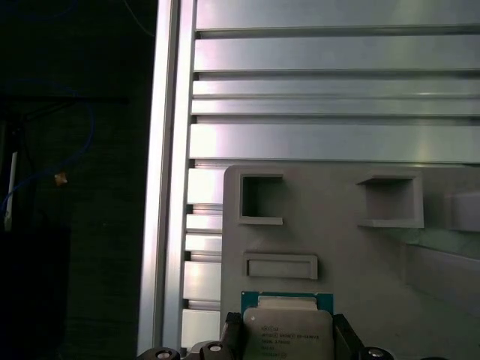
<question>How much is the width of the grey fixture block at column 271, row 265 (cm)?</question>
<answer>about 1.8 cm</answer>
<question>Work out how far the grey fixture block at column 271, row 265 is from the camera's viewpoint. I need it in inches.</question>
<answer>about 9.0 in</answer>
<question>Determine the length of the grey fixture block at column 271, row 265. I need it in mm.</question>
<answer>about 56 mm</answer>
